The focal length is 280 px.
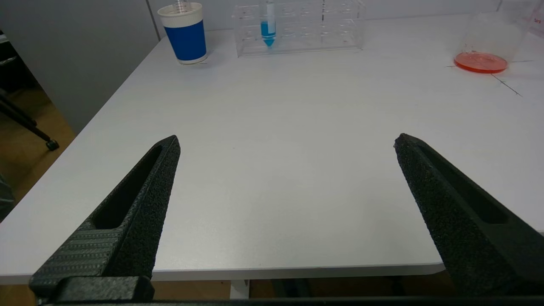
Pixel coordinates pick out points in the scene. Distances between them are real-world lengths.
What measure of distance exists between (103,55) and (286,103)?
2.186 feet

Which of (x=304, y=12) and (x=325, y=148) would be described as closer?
(x=325, y=148)

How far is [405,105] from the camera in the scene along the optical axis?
14.32 inches

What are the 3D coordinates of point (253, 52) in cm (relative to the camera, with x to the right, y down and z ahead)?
(-3.1, -19.2, 53.5)

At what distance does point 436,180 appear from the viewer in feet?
0.296

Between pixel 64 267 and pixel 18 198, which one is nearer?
pixel 64 267

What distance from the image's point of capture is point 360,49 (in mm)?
510

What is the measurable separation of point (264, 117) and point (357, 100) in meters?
0.132

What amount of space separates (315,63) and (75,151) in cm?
38.5

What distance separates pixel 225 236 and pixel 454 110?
1.054ft

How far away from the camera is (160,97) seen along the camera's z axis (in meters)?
0.432

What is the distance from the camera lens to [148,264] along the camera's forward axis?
0.087 metres

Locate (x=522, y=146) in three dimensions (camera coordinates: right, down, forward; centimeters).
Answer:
(27.1, -0.5, 29.1)

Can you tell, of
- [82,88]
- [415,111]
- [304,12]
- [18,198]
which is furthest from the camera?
[18,198]

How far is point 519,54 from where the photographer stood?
449 millimetres

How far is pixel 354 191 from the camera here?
0.264m

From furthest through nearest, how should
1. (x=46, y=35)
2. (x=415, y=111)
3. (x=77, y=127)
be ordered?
(x=77, y=127), (x=46, y=35), (x=415, y=111)

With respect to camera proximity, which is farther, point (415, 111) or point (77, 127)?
point (77, 127)

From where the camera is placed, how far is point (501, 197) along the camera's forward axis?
246mm

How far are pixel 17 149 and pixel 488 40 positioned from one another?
227.1cm

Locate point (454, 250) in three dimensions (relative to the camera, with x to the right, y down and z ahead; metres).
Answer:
(0.055, 0.030, 0.081)

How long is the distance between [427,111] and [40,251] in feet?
1.453

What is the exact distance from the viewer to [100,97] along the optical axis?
34.86 inches
